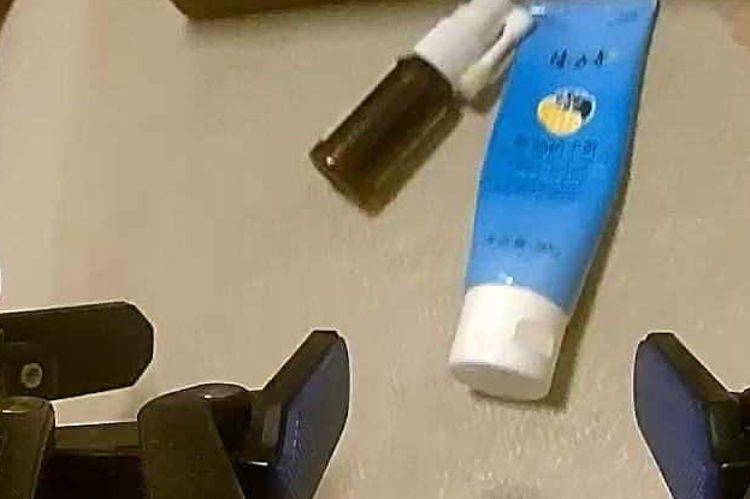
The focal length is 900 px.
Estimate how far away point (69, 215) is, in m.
0.34
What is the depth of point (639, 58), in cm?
28.3
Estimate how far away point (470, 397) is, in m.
0.25
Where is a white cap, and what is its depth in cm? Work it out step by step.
Position in the image: (503, 355)
Opposite edges: (457, 328), (556, 354)
Span in pixels = √((556 - 457)² + (354 - 328)²) = 102 px
True span ≈ 2.6 cm
Depth = focal length × true span / span in pixels = 900 × 2.6 / 102 = 22.9 cm
